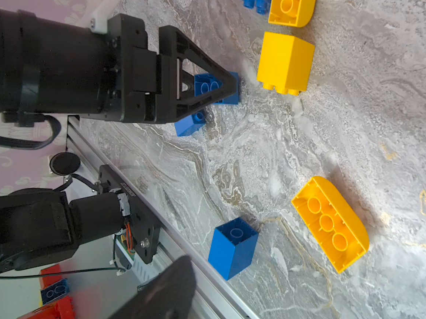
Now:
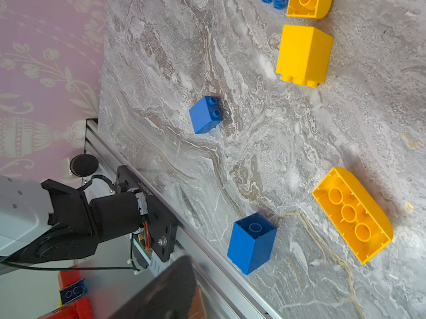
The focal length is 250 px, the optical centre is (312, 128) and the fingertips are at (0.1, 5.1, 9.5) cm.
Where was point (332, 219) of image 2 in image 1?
[310, 227]
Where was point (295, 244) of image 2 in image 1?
[276, 250]
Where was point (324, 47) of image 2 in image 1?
[305, 57]
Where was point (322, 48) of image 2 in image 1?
[303, 58]
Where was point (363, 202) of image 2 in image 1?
[340, 213]
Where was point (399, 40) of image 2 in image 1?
[378, 51]
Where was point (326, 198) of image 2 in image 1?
[305, 207]
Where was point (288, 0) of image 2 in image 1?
[269, 7]
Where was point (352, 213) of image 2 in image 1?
[330, 222]
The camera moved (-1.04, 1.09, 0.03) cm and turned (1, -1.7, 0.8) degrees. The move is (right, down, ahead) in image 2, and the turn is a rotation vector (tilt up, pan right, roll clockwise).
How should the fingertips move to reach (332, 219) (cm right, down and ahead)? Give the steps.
Match in image 1: (310, 227)
Lens distortion: small
Corrected for the turn = (310, 227) rotated by (-1, 1.7, -0.8) degrees = (319, 232)
Shift in x = 319 - 332 = -13 px
Pixels from centre = 319 - 312 = 7 px
Depth = (focal length * move right - pixels from centre * move ahead) / shift = (250 * (-1.04) - 7 * 0.03) / (-13) = (-260 - 0.21) / (-13) = -260.21 / (-13) = 20.0 cm
Right of the camera ≈ 1.6 cm
Down from the camera ≈ 6.8 cm
From the fingertips = (right, down, depth) - fingertips = (1.6, 6.8, 20.0) - (0.1, 5.1, 9.5) = (1.5, 1.7, 10.5) cm
Between the fingers? no
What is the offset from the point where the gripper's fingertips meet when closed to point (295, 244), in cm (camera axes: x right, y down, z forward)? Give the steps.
Match in image 1: (276, 250)
Lens distortion: small
Corrected for the turn = (276, 250) rotated by (-1, 1.7, -0.8) degrees = (285, 255)
Shift in y = 255 - 244 = 11 px
Pixels from centre = 255 - 128 = 127 px
Depth = (focal length * move down - pixels from centre * move ahead) / shift = (250 * 1.09 - 127 * 0.03) / 11 = (272.5 - 3.81) / 11 = 268.69 / 11 = 24.4 cm
Right of the camera ≈ -1.7 cm
Down from the camera ≈ 10.6 cm
From the fingertips = (right, down, depth) - fingertips = (-1.7, 10.6, 24.4) - (0.1, 5.1, 9.5) = (-1.8, 5.5, 14.9) cm
Between the fingers? no
